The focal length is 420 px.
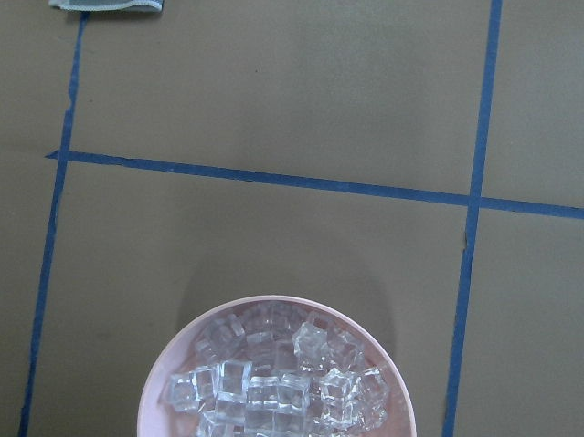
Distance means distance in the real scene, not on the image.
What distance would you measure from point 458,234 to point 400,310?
8.8 cm

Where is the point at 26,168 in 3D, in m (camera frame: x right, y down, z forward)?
(-0.270, -0.051, 0.429)

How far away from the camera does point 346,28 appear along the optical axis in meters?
0.407

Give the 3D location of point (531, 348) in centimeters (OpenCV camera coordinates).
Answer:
(21.6, 11.8, 38.1)

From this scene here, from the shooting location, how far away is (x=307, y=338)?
329 millimetres

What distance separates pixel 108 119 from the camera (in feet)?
1.390

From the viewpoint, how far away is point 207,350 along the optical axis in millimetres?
347

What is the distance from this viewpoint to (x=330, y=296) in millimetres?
398

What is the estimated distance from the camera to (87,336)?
416 mm

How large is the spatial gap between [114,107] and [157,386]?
0.890 feet

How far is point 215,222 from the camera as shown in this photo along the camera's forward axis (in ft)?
1.346

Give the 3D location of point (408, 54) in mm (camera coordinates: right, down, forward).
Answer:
(110, -157, 401)

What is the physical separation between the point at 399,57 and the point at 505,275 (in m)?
0.226

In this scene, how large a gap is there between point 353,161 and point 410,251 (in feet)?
0.330

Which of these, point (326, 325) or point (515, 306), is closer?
point (326, 325)

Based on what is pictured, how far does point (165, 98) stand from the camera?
1.377 ft

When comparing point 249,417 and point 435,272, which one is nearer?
point 249,417

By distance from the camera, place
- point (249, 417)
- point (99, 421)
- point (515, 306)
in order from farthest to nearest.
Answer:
point (99, 421) → point (515, 306) → point (249, 417)

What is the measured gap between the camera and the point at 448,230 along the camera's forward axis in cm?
39.2

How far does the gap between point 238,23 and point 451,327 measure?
1.167ft

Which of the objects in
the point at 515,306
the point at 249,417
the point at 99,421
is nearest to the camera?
the point at 249,417

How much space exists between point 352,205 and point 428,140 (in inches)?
3.70

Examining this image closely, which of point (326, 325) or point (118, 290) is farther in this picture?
point (118, 290)
